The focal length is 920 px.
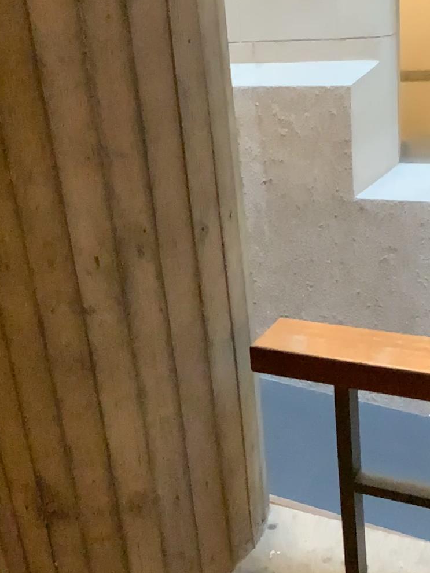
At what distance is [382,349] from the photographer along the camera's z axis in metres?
1.36

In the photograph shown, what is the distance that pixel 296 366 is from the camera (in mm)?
1395

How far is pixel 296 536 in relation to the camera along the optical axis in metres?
1.68

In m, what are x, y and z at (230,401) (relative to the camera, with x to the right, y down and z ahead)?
(0.03, 0.19, 1.52)

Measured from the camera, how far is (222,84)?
1408 millimetres

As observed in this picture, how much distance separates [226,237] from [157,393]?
268 millimetres

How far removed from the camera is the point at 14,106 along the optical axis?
121 cm

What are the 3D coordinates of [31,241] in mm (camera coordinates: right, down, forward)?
(-256, -63, 1289)

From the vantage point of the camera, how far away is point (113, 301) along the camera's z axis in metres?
1.33

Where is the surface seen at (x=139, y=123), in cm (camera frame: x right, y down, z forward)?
(-10, -22, 127)

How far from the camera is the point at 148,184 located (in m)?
1.30

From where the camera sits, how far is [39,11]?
3.83 ft

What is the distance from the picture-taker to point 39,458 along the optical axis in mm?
1438
